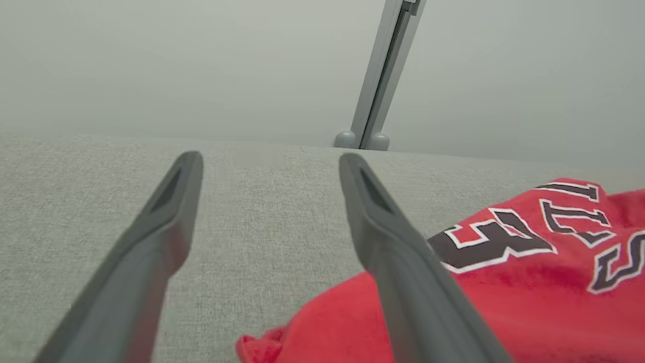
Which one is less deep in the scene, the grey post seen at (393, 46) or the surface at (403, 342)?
the surface at (403, 342)
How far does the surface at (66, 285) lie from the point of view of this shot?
195 mm
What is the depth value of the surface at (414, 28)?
613 mm
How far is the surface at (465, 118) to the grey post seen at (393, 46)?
224 mm
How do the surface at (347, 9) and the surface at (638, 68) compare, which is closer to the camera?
the surface at (347, 9)
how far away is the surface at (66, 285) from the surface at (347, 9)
541 mm
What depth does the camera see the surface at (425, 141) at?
764 mm
